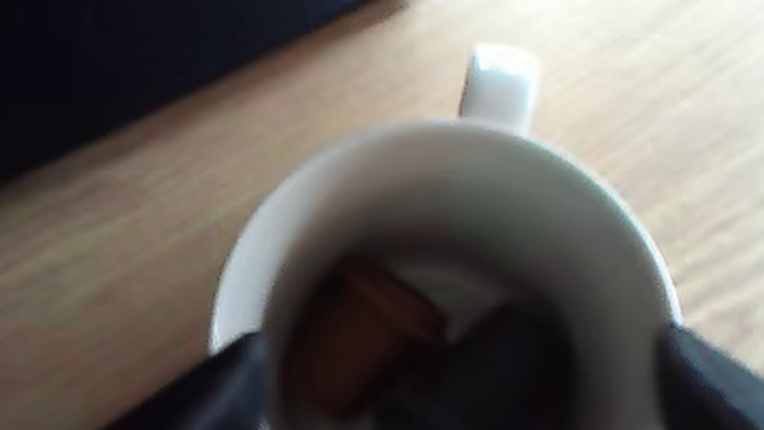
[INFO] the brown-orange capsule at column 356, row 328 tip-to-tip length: 3.7 centimetres
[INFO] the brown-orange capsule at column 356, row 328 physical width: 2.5 centimetres
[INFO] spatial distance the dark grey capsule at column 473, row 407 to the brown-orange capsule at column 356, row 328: 3.1 centimetres
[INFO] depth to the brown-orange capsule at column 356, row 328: 21.7 centimetres
